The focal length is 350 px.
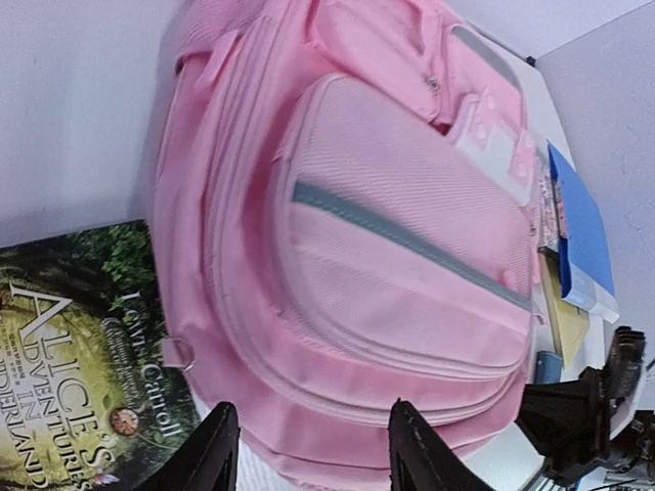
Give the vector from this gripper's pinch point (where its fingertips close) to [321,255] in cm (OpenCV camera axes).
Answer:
(0.1, -4.5, 5.7)

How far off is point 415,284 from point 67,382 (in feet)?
0.633

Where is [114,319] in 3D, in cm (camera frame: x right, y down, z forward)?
(-10.9, 4.3, 16.1)

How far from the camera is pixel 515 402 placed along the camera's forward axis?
0.219 meters

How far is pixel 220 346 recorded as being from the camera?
147 millimetres

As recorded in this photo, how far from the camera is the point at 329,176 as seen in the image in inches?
6.34

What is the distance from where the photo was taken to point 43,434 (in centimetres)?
12.5

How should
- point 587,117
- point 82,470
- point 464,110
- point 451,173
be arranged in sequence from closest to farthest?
point 82,470
point 451,173
point 464,110
point 587,117

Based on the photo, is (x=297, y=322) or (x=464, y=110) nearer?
(x=297, y=322)

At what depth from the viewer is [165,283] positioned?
6.25 inches

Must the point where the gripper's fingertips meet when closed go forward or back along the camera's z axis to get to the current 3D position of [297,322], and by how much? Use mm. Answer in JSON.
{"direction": "forward", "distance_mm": 52}

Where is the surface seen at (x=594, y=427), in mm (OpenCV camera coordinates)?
(222, 151, 191)

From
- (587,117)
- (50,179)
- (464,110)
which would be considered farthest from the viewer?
(587,117)

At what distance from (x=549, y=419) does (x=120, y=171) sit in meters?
0.364

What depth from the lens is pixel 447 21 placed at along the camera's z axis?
0.283 m

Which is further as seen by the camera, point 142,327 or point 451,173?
point 451,173

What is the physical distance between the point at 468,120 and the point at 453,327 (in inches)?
6.47

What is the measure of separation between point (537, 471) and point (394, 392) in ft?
1.411

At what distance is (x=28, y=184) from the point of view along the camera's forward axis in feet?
0.509

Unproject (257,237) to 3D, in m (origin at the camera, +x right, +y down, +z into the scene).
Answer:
(-0.027, -0.001, 0.150)

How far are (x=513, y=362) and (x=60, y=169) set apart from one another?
330mm

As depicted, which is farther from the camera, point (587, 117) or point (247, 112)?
point (587, 117)

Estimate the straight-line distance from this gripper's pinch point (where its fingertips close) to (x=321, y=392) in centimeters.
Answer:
5.7

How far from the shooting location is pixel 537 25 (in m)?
0.518

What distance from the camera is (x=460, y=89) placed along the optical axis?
0.849 ft

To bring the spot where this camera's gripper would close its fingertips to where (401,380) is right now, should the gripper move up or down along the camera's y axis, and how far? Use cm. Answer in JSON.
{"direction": "down", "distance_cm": 2.2}

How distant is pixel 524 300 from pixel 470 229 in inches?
3.43
